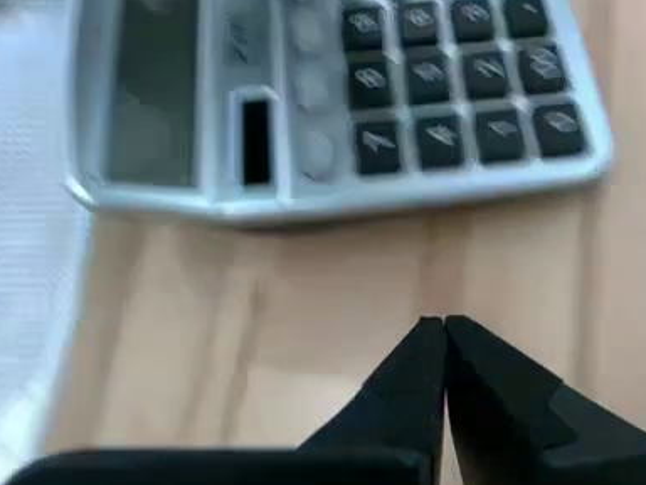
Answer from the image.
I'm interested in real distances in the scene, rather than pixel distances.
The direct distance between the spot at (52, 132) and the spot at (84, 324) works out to 0.079 m.
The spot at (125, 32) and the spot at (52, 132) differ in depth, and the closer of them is the spot at (125, 32).
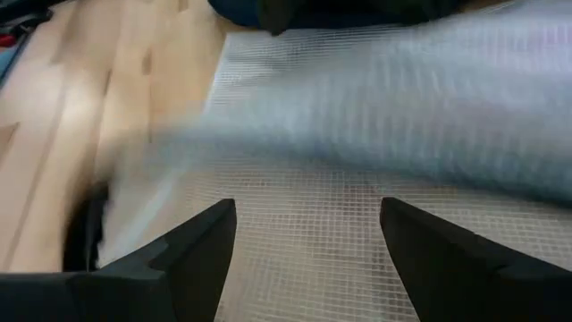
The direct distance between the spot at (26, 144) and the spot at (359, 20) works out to 0.306 m.
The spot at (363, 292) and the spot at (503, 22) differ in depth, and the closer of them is the spot at (363, 292).
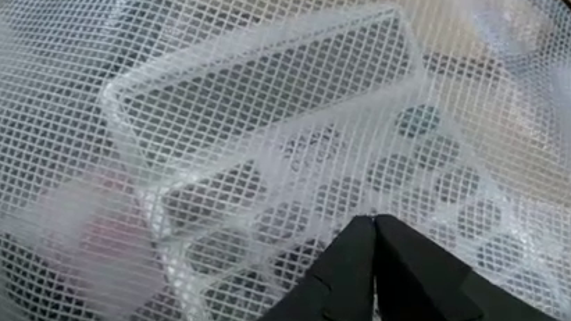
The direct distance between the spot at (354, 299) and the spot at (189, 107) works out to 0.111 m.
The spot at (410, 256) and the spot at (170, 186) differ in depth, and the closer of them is the spot at (410, 256).
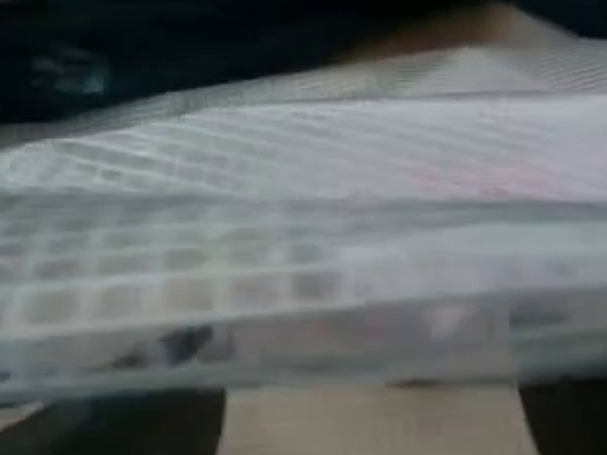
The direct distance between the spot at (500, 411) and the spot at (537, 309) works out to 0.064 m.
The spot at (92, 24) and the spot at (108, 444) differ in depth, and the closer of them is the spot at (108, 444).
